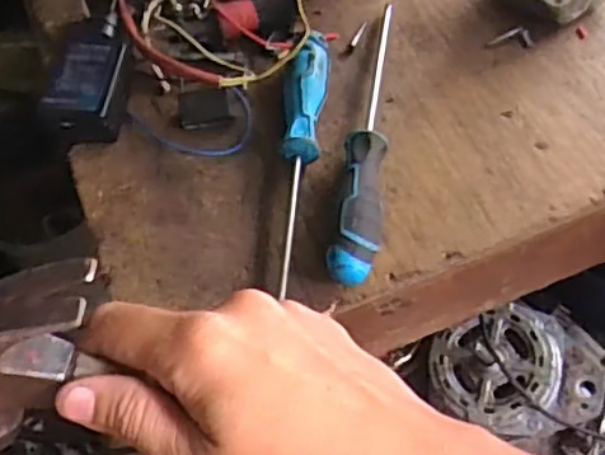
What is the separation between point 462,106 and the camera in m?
0.536

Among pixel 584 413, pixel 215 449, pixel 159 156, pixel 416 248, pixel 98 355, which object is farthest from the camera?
pixel 584 413

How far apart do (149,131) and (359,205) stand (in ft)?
0.600

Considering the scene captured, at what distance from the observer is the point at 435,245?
47.3 cm

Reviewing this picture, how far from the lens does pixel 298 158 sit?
0.502m

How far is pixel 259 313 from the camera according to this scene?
0.246 metres

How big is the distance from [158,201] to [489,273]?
239 mm

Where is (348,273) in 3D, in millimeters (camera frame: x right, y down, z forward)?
(28, 28, 444)

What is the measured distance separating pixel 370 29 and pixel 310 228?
0.612ft

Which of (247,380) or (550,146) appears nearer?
(247,380)

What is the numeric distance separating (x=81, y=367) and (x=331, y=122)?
32.3 cm

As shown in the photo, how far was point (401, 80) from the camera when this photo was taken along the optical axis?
55.2cm

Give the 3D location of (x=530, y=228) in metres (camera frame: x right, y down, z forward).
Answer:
(0.151, 0.000, 0.476)

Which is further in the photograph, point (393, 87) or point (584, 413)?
point (584, 413)

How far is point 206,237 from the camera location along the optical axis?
49.6cm

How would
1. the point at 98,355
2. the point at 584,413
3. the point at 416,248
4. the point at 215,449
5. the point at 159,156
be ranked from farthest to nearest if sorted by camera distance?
the point at 584,413, the point at 159,156, the point at 416,248, the point at 98,355, the point at 215,449

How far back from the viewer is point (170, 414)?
23.4cm

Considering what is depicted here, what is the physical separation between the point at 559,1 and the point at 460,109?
0.114 m

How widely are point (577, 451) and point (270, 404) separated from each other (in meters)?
0.573

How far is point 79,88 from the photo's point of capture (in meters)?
0.526

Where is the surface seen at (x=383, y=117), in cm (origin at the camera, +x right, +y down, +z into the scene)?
(5.9, -8.1, 53.0)

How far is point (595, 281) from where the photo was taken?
0.729 m

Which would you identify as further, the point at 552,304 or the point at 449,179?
the point at 552,304
